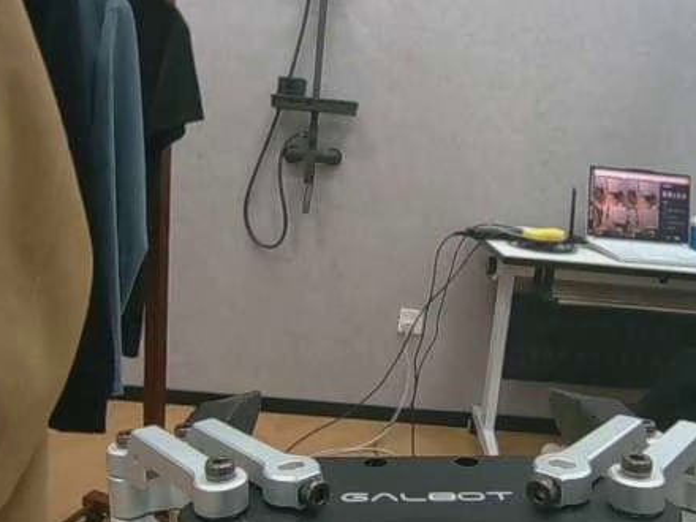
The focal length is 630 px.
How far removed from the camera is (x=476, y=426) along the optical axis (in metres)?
2.168

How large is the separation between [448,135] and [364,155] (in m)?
0.289

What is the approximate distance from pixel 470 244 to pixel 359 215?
1.286ft

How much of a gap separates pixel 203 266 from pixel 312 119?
0.633m

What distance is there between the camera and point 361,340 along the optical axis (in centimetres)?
221.1

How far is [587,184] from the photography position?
2.090 m

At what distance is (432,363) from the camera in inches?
86.99

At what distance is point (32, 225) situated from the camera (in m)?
0.692

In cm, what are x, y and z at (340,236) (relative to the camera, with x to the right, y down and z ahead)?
(-2.2, -8.5, 214.4)

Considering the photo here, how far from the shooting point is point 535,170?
2.087 m

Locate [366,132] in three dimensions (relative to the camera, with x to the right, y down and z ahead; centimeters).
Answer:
(6.3, -43.1, 207.8)

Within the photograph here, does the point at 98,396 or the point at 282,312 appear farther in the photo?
the point at 282,312

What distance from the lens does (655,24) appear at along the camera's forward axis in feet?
6.519

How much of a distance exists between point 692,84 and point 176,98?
177.0 cm

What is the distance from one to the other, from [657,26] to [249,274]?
159.7 centimetres

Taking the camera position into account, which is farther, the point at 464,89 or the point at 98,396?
the point at 464,89

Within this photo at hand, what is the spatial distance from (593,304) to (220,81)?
135.6 centimetres

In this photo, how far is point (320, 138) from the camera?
208.5 centimetres

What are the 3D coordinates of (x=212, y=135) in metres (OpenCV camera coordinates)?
(-0.448, -0.420, 2.091)

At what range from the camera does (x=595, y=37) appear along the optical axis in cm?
200.1
